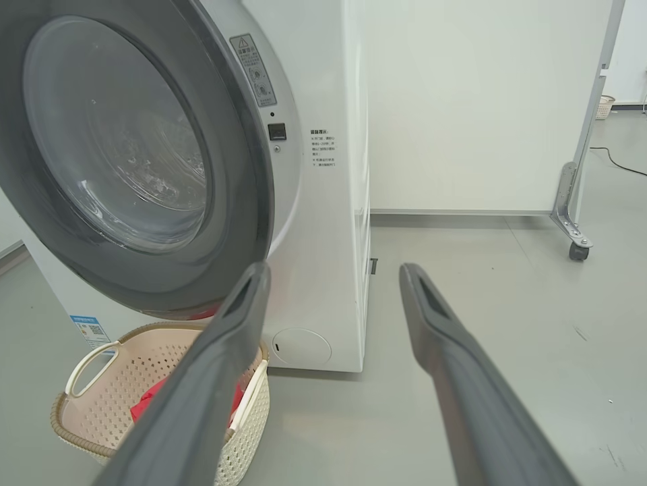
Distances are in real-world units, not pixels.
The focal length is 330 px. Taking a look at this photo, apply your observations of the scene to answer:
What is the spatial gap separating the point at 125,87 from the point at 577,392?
81.3 centimetres

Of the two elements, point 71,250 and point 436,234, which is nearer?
point 71,250

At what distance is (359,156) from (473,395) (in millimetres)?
412

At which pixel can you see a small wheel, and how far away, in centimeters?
(577, 251), 83.3 centimeters

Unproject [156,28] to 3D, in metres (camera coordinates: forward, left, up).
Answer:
(0.277, 0.143, 0.184)

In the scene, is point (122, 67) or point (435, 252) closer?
point (122, 67)

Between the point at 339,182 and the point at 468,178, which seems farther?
the point at 468,178

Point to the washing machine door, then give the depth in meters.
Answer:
(113, 148), 0.464 meters

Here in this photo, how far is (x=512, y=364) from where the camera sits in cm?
59.9

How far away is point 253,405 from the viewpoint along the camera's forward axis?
417 mm

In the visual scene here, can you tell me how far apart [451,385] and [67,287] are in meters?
0.68

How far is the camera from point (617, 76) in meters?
2.17

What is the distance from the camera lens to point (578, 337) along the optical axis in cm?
64.0

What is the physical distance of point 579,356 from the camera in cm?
60.2

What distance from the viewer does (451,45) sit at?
0.76 meters

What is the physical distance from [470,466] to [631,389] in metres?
0.71

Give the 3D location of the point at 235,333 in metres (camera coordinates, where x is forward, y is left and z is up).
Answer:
(0.078, 0.021, -0.021)

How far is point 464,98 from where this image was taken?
2.675 feet

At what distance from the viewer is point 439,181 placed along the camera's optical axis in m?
0.95
